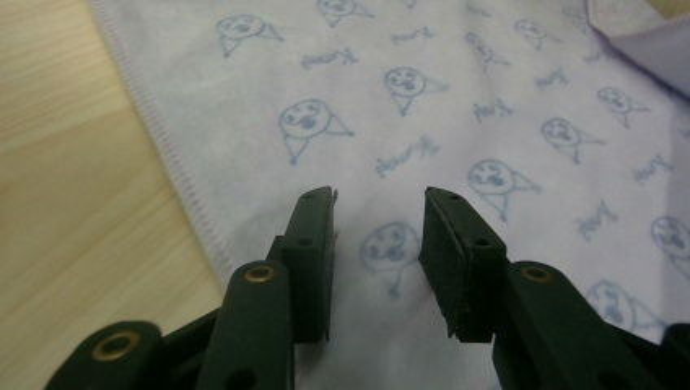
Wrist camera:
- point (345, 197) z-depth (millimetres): 108
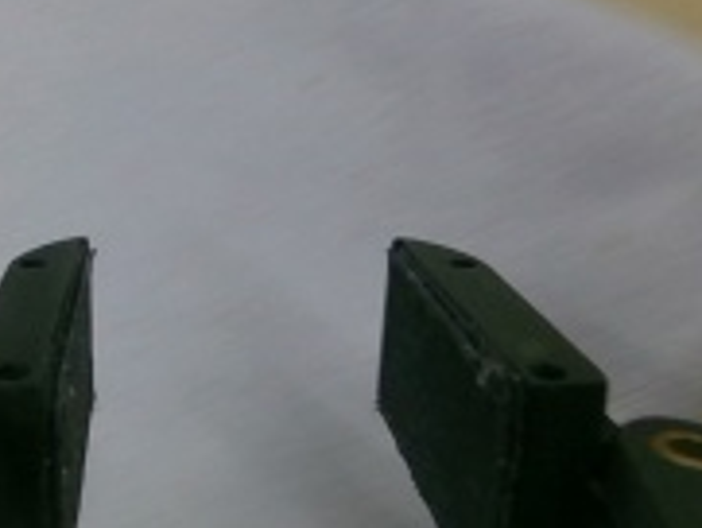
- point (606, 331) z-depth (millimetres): 148
